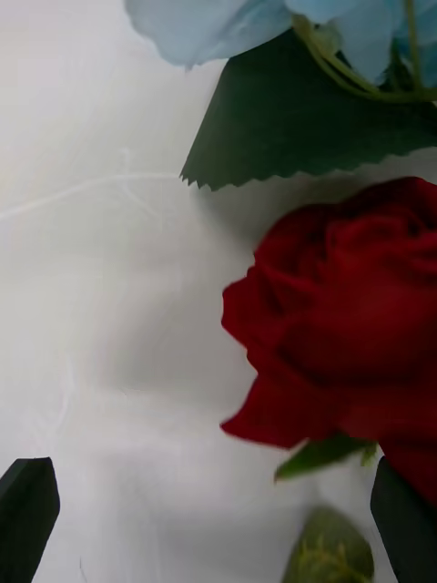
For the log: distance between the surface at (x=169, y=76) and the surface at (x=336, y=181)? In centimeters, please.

7.1 centimetres

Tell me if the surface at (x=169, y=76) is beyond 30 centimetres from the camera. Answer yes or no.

No

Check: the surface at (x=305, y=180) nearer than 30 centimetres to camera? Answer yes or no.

Yes

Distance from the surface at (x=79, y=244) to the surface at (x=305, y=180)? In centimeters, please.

8.6 centimetres

